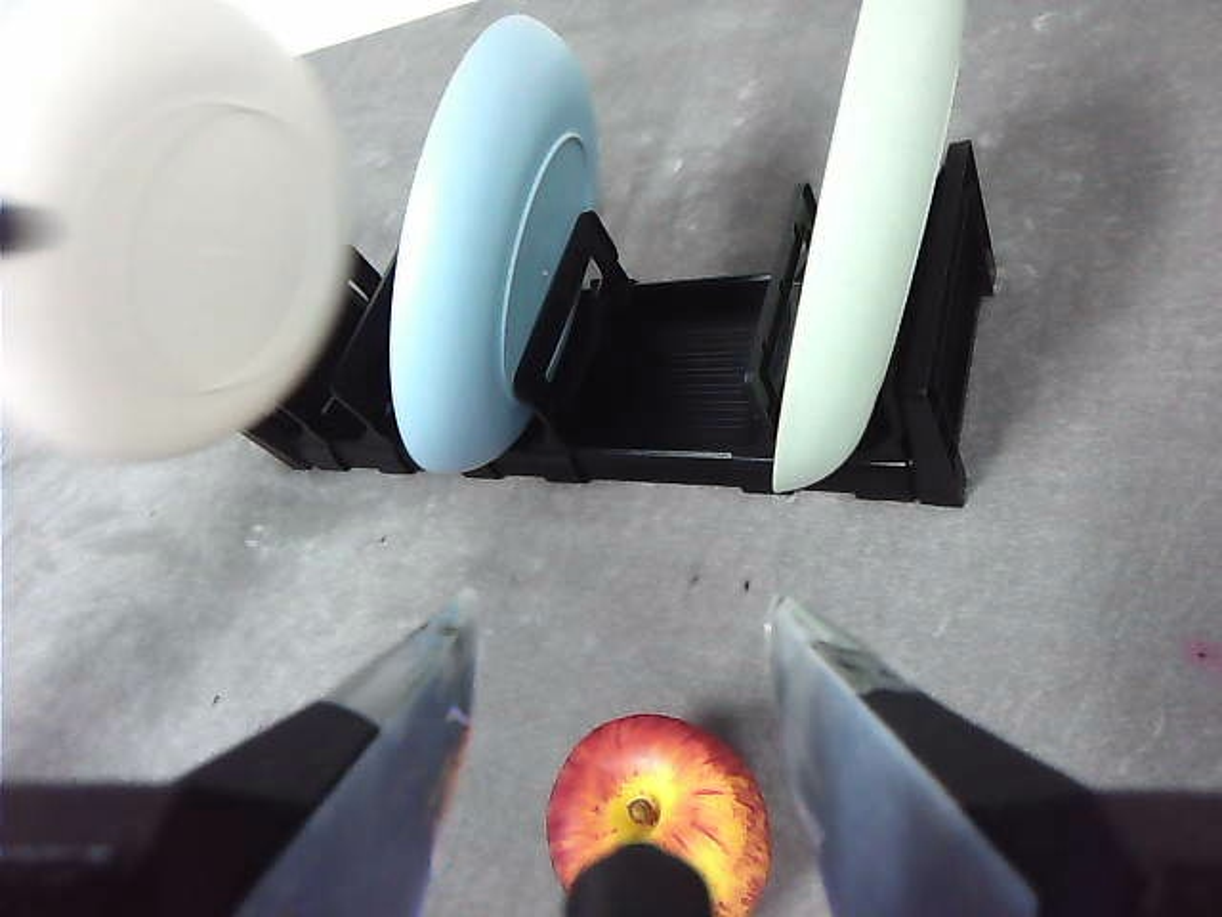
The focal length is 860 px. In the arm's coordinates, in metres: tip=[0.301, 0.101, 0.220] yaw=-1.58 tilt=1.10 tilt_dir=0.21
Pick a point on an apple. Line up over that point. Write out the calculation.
Apple: pixel (655, 782)
Where the gripper would land: (873, 907)
Gap right in the picture ≈ -0.052 m
Gap up in the picture ≈ 0.029 m
Picture right, in the arm's axes = (cos(yaw), sin(yaw)) = (cos(-1.58), sin(-1.58)) = (-0.009, -1.000)
Picture up, in the arm's axes = (-sin(yaw), cos(yaw)) = (1.000, -0.009)
Move = gap right × picture right + gap up × picture up = -0.052 × (-0.009, -1.000) + 0.029 × (1.000, -0.009) = (0.029, 0.052) m
Target = tip + move = (0.301, 0.101) + (0.029, 0.052) = (0.330, 0.153) m
Distance to move = √(0.029² + 0.052²) = 0.060 m
Lined up to begin with (within 0.02 m)? 0.060 ≥ 0.02, so no
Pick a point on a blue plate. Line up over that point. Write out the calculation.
Blue plate: pixel (506, 172)
Where the gripper would land: (873, 907)
Gap right in the picture ≈ -0.062 m
Gap up in the picture ≈ 0.210 m
Picture right, in the arm's axes = (cos(yaw), sin(yaw)) = (cos(-1.58), sin(-1.58)) = (-0.009, -1.000)
Picture up, in the arm's axes = (-sin(yaw), cos(yaw)) = (1.000, -0.009)
Move = gap right × picture right + gap up × picture up = -0.062 × (-0.009, -1.000) + 0.210 × (1.000, -0.009) = (0.211, 0.060) m
Target = tip + move = (0.301, 0.101) + (0.211, 0.060) = (0.512, 0.161) m
Distance to move = √(0.211² + 0.060²) = 0.219 m
Lined up to begin with (within 0.02 m)? 0.219 ≥ 0.02, so no
